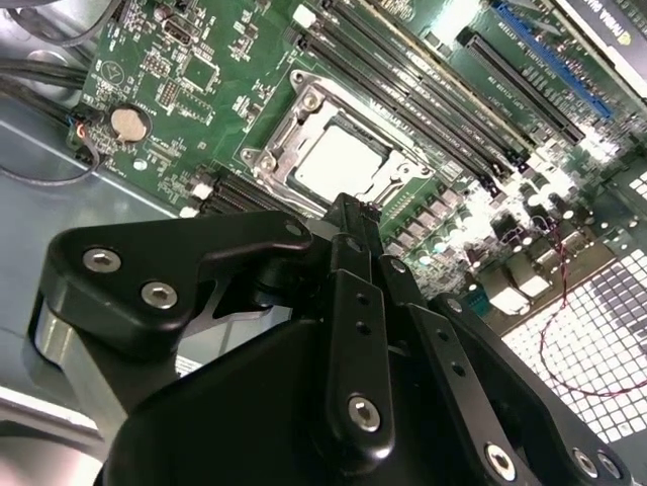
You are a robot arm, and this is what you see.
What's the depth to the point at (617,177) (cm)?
24.2 centimeters
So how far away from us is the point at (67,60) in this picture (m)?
0.229 meters
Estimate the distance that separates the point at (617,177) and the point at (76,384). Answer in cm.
29.0 centimeters
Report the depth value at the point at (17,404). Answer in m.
0.146 meters
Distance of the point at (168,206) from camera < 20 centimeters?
no
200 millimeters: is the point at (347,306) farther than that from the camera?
no
